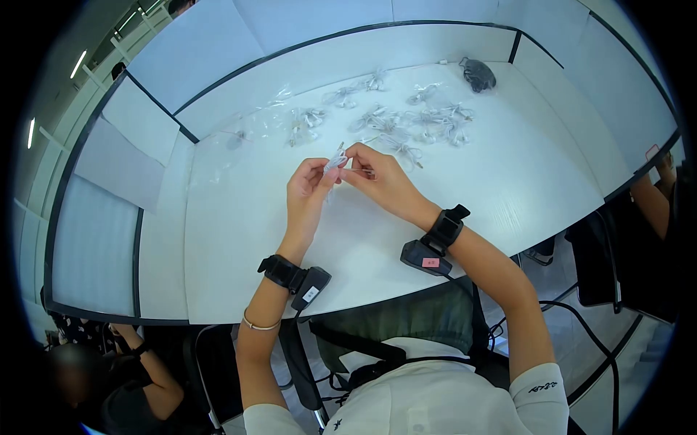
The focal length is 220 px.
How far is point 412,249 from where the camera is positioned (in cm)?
27.3

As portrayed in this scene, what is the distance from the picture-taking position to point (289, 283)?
0.284 meters

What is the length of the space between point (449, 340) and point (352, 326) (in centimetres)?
19.8

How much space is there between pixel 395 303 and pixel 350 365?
0.511 feet

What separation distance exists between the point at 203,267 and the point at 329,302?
28.9cm

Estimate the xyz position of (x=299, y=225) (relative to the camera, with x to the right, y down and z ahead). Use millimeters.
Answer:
(-66, 11, 275)

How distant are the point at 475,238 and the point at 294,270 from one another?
0.800ft

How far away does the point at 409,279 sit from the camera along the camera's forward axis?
0.311 metres

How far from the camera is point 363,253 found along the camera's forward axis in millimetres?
333

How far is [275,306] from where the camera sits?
0.280m

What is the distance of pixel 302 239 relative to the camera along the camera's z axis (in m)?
0.279

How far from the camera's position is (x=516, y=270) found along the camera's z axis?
9.51 inches

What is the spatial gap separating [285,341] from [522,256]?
3.162 ft

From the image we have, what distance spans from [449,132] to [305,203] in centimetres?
29.2

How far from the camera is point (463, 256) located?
26.5 cm

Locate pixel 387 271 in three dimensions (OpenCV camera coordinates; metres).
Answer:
(0.051, 0.082, 0.318)

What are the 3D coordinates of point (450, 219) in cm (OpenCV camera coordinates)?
(12.4, 0.4, 26.3)

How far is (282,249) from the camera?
0.927 feet
